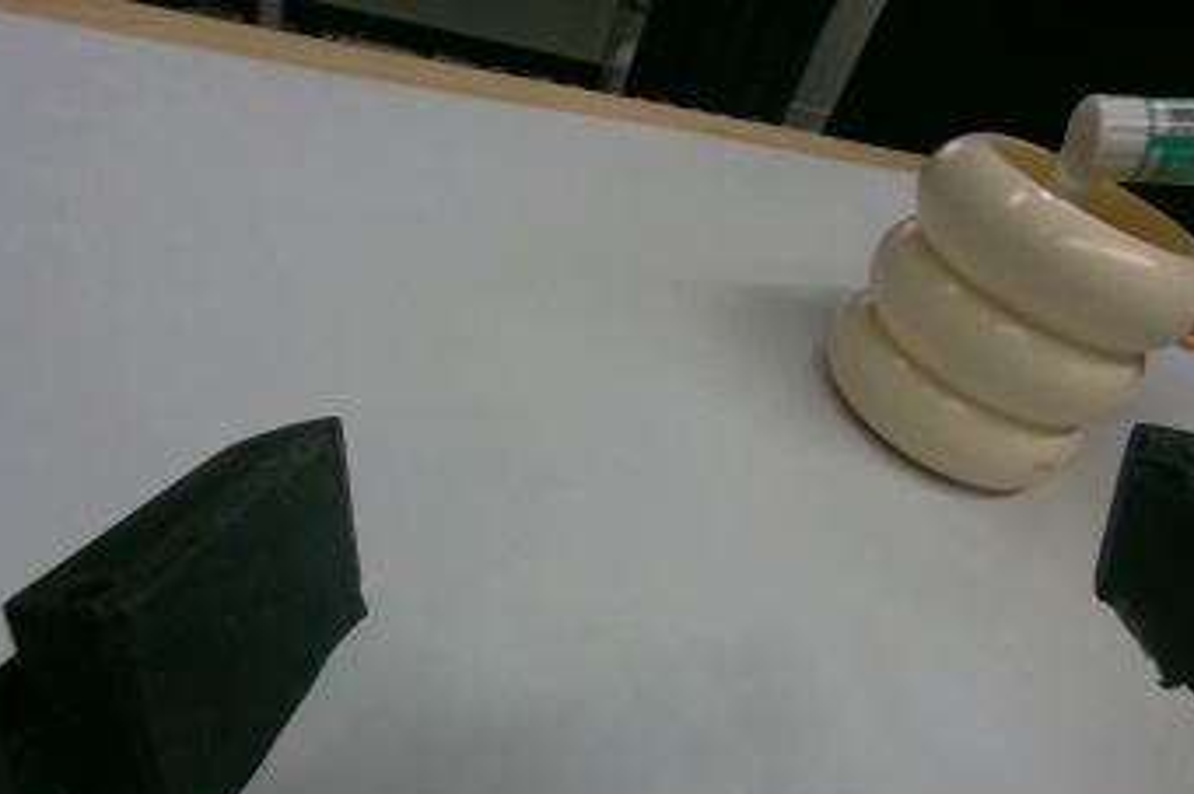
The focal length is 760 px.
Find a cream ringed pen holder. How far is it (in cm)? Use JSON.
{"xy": [1034, 288], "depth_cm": 22.9}
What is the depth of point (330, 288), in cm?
23.5
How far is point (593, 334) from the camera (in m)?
0.27
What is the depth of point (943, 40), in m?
1.26
